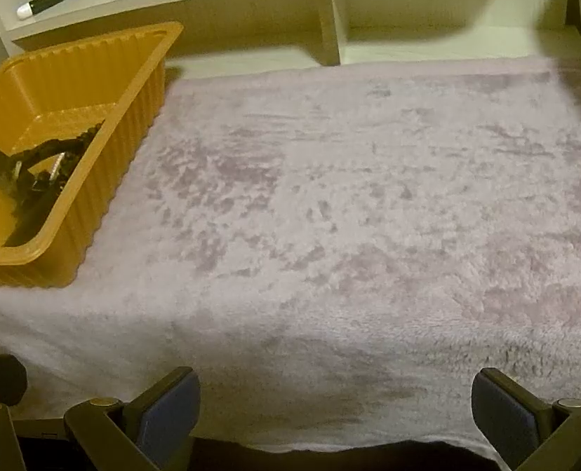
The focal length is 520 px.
what is distance of the point at <346, 228> to the camera
[A] 692 mm
[B] 1518 mm
[C] 316 mm
C
Guess how far the point at <450, 71> is from the lens.
[A] 413 mm
[B] 608 mm
[C] 281 mm
A
What's the range from the camera to the point at <320, 418>?
[A] 469 mm
[B] 217 mm
[C] 319 mm
C
Let me know how far beyond the point at <560, 184> the point at <128, 92> sits along the viewing direction.
[A] 63 mm
[B] 104 mm
[C] 174 mm
A
Of the point at <225, 78> and the point at <241, 418>, which has the smaller depth?
[A] the point at <225, 78>
[B] the point at <241, 418>
B
Please determine how far apart the point at <241, 418> and the point at <128, 92> are.
[A] 101 mm
[B] 388 mm
[C] 248 mm
[D] 158 mm
C
